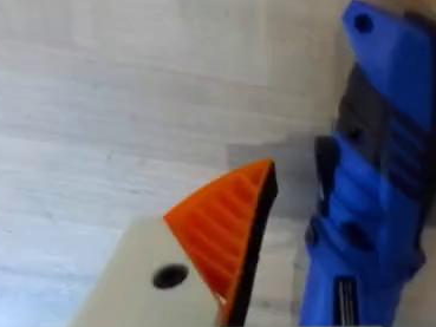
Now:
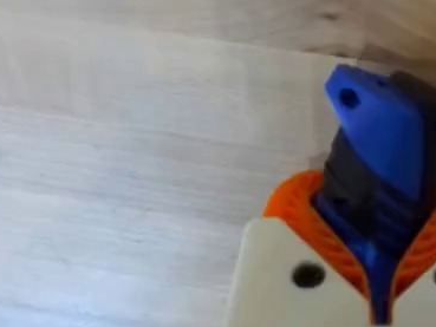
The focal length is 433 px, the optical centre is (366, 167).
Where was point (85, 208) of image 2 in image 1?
[78, 155]
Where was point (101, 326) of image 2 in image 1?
[85, 288]
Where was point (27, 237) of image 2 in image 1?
[8, 189]
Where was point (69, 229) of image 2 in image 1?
[57, 179]
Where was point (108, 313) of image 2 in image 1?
[95, 273]
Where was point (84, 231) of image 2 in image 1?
[75, 181]
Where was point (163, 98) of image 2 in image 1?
[175, 33]
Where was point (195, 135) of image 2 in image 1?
[207, 74]
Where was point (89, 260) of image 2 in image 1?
[78, 214]
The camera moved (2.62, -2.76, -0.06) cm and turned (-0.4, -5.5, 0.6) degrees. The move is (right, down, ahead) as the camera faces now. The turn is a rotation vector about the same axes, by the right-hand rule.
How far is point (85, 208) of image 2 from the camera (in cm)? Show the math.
Same point in image 1: (78, 155)
Lens distortion: small
Without the rotation = (78, 155) rotated by (0.4, 5.5, -0.6) degrees = (134, 155)
Disparity in y = 155 − 208 = -53 px
Pixels from centre = 155 − 167 = -12 px
Depth = (focal length × move down − pixels from centre × move ahead) ÷ disparity = (433 × (-2.76) − (-12) × (-0.06)) ÷ (-53) = (-1195.08 − 0.72) ÷ (-53) = -1195.8 ÷ (-53) = 22.6 cm
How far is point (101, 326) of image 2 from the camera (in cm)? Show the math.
Same point in image 1: (85, 288)
Lens distortion: small
Without the rotation = (85, 288) rotated by (0.4, 5.5, -0.6) degrees = (142, 281)
Disparity in y = 281 − 326 = -45 px
Pixels from centre = 281 − 167 = 114 px
Depth = (focal length × move down − pixels from centre × move ahead) ÷ disparity = (433 × (-2.76) − 114 × (-0.06)) ÷ (-45) = (-1195.08 − (-6.84)) ÷ (-45) = -1188.24 ÷ (-45) = 26.4 cm
